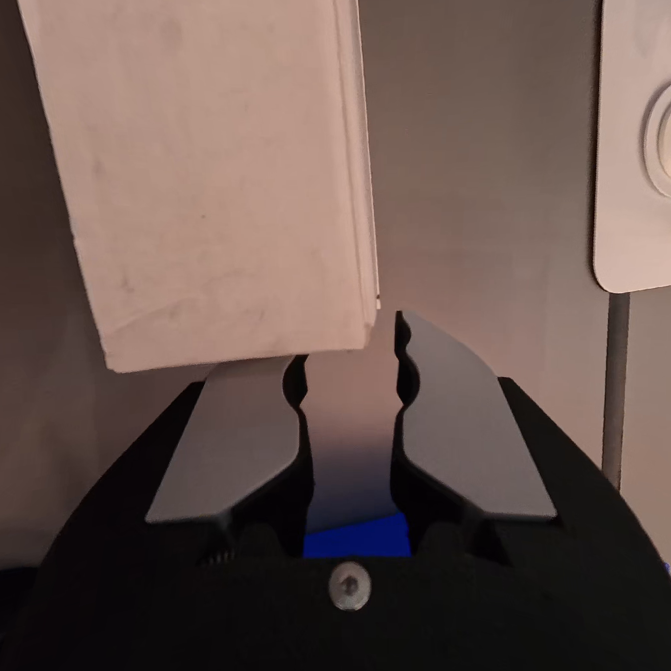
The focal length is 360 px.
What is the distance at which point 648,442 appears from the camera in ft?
1.049

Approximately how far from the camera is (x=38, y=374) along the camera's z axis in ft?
0.624

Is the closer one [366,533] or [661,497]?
[366,533]

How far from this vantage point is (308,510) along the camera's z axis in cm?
24.1

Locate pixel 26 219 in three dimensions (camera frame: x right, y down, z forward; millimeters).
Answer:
(-145, -55, 179)

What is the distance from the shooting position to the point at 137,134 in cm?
6.8

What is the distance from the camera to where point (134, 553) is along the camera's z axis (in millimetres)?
60

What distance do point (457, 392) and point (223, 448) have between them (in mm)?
56

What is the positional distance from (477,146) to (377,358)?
6.10 inches

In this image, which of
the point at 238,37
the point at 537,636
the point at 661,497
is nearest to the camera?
the point at 537,636

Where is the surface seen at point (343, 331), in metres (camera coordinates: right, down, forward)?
(0.002, -0.001, 0.074)

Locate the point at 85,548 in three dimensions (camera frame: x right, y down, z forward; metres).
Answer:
(-0.040, 0.035, 0.061)

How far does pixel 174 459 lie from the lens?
7.5cm

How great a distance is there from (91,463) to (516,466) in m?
0.219

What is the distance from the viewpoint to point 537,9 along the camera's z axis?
0.740 ft

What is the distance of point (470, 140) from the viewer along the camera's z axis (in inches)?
9.00

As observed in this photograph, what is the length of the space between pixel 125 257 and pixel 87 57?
0.034 meters

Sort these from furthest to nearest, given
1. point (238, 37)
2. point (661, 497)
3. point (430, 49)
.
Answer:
point (661, 497)
point (430, 49)
point (238, 37)

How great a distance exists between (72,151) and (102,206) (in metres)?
0.010

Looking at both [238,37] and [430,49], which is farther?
[430,49]

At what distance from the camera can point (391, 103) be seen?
0.213 metres

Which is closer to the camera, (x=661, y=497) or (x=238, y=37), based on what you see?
(x=238, y=37)

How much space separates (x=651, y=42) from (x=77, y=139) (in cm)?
37.4
